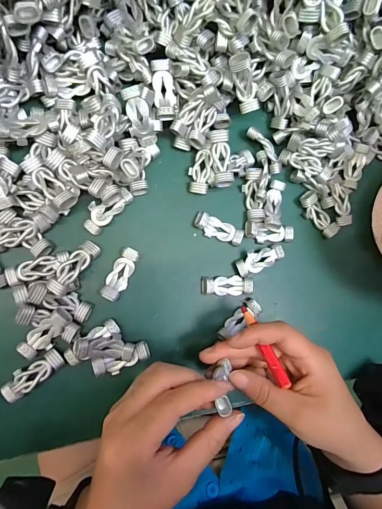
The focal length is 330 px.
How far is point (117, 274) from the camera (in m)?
0.253
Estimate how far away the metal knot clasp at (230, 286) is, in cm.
27.2
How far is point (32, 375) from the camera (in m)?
0.237
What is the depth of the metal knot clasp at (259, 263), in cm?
27.7
